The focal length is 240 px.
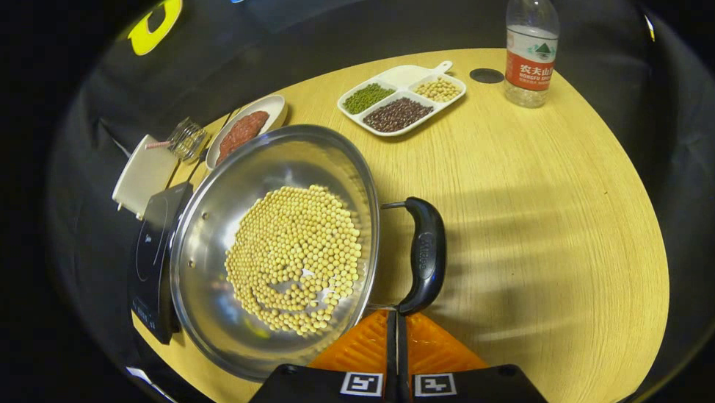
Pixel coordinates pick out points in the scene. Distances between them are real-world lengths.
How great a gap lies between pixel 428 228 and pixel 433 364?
3.14 inches

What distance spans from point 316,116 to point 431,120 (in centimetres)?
20.1

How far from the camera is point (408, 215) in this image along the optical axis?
215 mm

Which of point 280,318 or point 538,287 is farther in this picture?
point 280,318

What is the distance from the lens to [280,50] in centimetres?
43.3

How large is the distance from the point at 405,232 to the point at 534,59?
0.852 ft

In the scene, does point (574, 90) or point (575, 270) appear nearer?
point (575, 270)

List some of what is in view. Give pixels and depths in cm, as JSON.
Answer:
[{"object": "bean tray", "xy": [401, 98], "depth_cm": 29.8}]

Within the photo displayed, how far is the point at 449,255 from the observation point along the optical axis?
7.05 inches

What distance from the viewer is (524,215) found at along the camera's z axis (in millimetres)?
167

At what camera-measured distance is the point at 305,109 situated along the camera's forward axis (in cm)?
41.0

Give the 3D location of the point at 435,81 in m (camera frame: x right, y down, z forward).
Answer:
(0.107, -0.203, 0.296)

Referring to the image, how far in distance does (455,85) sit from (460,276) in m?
0.279

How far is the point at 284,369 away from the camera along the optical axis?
0.210 ft

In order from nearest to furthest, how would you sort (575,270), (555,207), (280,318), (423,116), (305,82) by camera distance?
(575,270) → (555,207) → (280,318) → (423,116) → (305,82)

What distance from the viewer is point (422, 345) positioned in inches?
3.47

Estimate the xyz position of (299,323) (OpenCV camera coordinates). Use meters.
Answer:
(-0.059, 0.126, 0.190)

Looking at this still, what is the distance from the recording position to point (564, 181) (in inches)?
6.36
